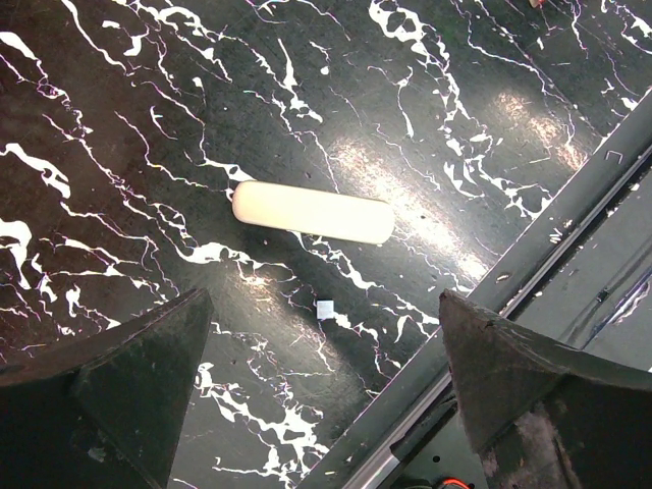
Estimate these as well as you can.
The metal rail at <530, 276> lies ahead of the gripper tips, along the gripper axis, by 11.5 centimetres.
The metal rail at <530, 276> is positioned to the gripper's right.
Moving straight along its axis, the tool tip reaches the level of the tiny white scrap at <324, 309> after 7.8 centimetres.
